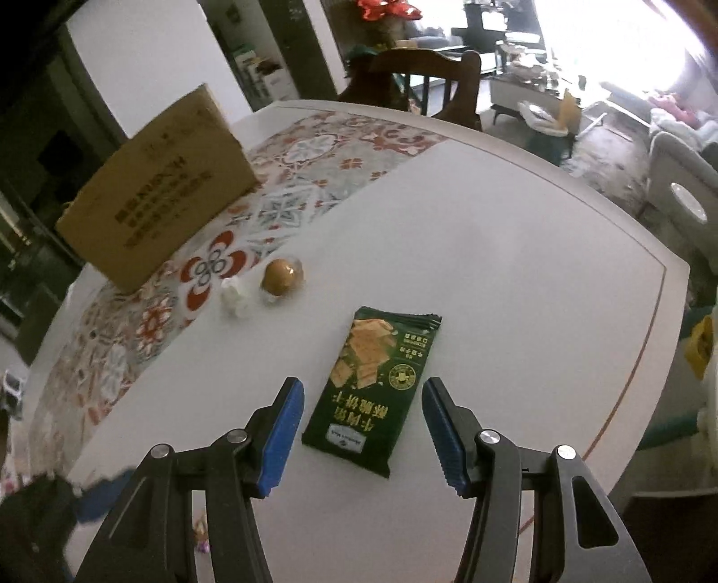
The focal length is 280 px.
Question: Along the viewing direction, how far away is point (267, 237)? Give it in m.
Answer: Somewhere near 0.238 m.

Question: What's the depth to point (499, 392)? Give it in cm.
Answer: Point (499, 392) sits about 12.9 cm away.

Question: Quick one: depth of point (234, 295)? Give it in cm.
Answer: 19.7 cm.

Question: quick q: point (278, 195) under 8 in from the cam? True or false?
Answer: false

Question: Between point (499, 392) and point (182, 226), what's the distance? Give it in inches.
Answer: My estimate is 13.7 in.

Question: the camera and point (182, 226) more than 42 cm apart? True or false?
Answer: false

